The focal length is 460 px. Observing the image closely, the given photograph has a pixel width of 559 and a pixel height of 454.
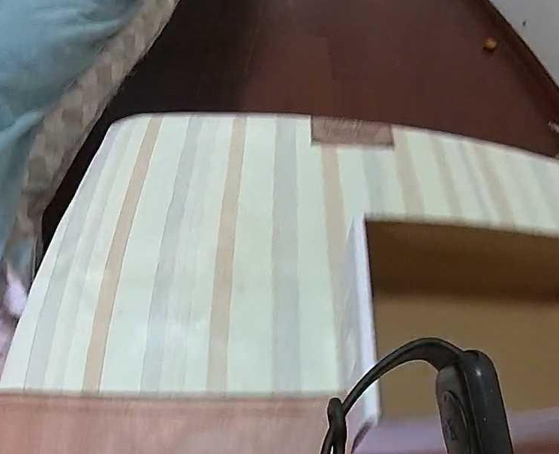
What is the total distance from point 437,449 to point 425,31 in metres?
1.73

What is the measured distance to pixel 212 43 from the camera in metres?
1.48

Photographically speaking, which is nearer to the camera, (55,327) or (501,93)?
(55,327)

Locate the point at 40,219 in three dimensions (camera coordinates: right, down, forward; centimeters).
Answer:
(-25.0, -2.2, 44.0)

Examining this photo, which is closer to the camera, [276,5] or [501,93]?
[501,93]

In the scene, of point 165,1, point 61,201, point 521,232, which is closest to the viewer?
point 521,232

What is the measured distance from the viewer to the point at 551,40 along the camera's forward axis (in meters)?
1.32

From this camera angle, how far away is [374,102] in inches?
49.35

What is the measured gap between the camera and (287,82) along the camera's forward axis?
4.299 ft

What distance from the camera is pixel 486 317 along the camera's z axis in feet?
0.96

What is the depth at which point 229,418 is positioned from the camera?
0.25 metres

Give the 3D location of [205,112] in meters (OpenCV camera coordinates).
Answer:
(-0.196, -0.313, 1.205)

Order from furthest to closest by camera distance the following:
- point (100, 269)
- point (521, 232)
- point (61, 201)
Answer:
point (61, 201)
point (100, 269)
point (521, 232)

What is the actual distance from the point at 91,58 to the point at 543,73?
146.4 cm

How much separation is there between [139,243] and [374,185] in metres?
0.19

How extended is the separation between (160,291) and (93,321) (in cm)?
5.1

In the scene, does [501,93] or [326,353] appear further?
[501,93]

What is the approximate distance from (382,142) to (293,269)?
0.17 meters

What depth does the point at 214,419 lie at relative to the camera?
0.25 meters

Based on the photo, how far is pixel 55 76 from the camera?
1.350ft

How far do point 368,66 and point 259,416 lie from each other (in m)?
1.34

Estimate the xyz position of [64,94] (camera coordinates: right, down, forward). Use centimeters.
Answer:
(-24.0, -16.4, 47.0)

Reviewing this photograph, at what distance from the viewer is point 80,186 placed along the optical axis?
38.2 cm
